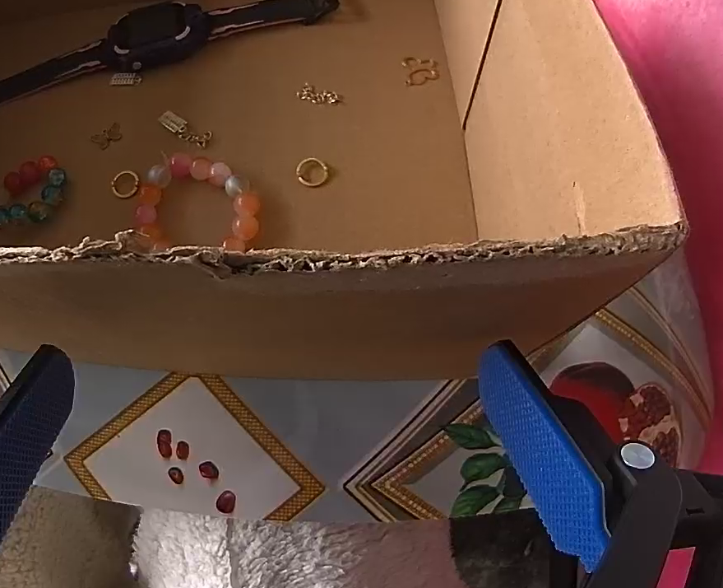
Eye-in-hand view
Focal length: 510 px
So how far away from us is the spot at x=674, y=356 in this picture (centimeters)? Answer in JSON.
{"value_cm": 23.2}
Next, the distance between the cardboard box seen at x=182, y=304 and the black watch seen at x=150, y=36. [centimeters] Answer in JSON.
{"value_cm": 22.2}
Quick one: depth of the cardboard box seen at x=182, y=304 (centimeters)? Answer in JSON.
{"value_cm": 11.0}
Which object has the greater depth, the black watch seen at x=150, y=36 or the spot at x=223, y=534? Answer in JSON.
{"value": "black watch seen at x=150, y=36"}
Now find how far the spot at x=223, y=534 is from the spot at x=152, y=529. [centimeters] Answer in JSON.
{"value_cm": 3.4}
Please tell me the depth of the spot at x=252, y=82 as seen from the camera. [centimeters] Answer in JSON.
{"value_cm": 25.7}
